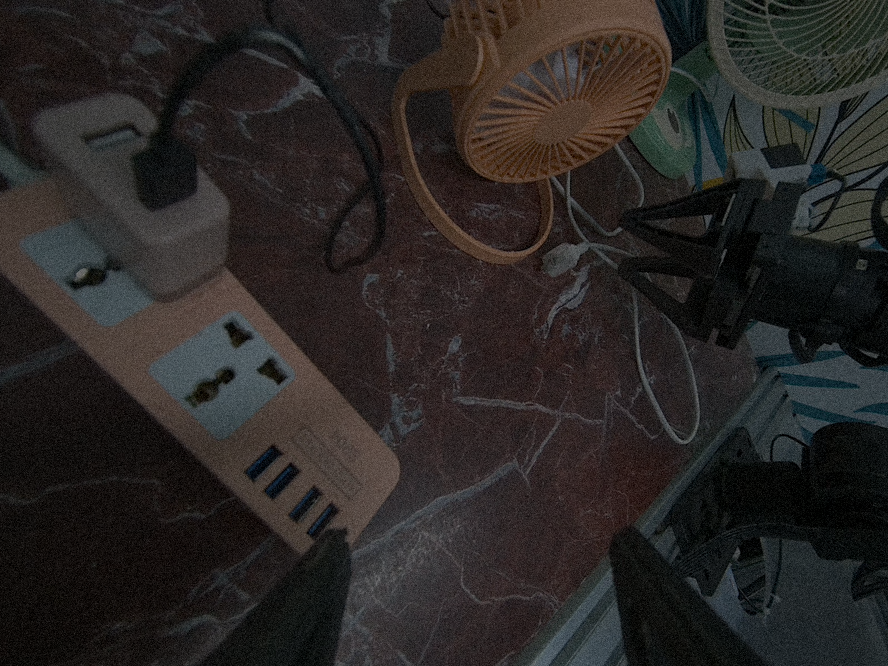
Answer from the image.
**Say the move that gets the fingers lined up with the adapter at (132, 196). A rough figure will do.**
92 mm left and 73 mm up

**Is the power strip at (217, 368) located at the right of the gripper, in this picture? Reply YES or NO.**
NO

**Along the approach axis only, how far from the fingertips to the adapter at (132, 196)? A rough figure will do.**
About 41 mm

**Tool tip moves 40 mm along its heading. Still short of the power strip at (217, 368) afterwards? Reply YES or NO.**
YES

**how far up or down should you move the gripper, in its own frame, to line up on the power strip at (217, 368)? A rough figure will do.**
14 mm up

